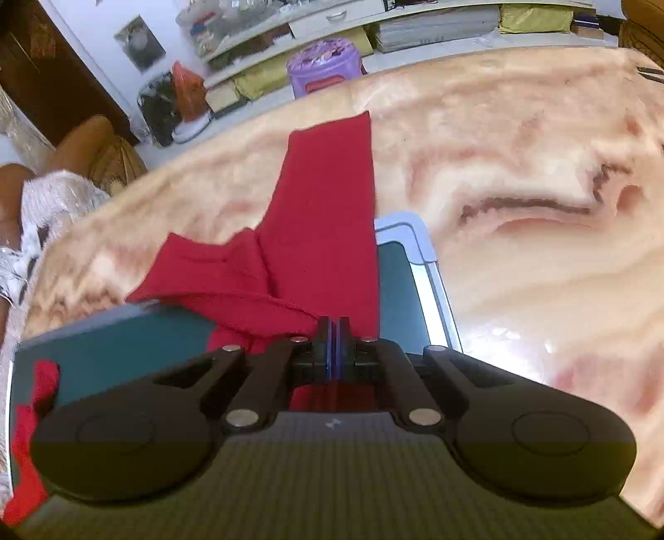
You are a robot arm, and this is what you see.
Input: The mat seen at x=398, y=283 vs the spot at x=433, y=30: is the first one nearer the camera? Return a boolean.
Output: true
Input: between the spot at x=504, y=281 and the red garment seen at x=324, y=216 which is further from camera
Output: Between the spot at x=504, y=281 and the red garment seen at x=324, y=216, the one lying at greater depth is the red garment seen at x=324, y=216.
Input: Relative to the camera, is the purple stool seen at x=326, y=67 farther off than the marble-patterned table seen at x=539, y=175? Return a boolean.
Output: true
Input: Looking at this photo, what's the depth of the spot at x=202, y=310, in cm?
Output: The distance between the lens and the spot at x=202, y=310 is 22.0 centimeters.
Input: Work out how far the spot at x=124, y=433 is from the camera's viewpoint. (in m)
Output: The depth of the spot at x=124, y=433 is 0.043 meters.
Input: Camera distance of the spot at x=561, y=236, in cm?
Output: In camera coordinates, the spot at x=561, y=236 has a depth of 16.9 centimeters.
